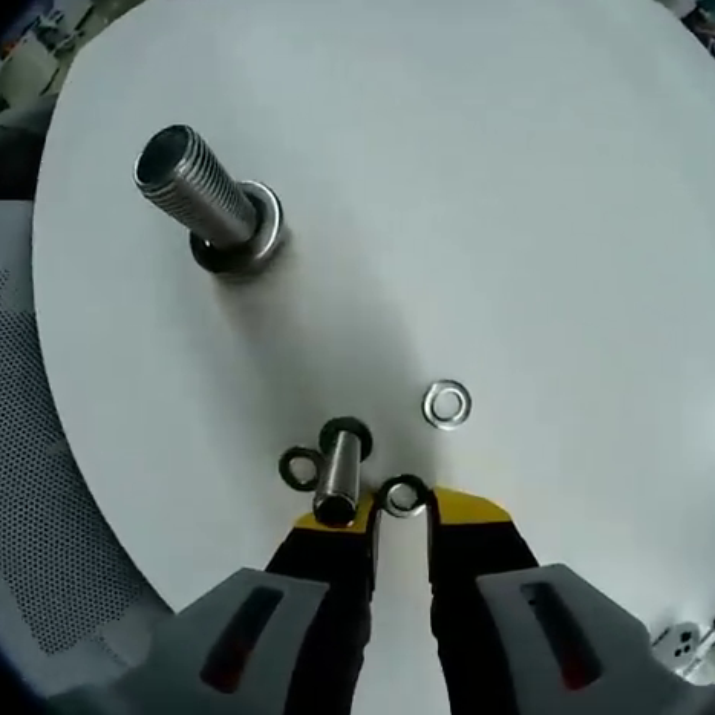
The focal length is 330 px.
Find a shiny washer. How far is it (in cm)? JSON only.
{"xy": [447, 401], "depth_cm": 12.2}
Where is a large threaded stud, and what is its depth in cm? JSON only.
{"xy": [204, 205], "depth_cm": 6.7}
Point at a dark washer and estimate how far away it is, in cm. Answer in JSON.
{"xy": [404, 495], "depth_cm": 12.0}
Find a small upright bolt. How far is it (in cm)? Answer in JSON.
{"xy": [339, 470], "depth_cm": 7.2}
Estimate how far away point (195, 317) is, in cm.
11.3
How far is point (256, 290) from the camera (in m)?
0.115
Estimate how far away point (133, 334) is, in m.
0.110
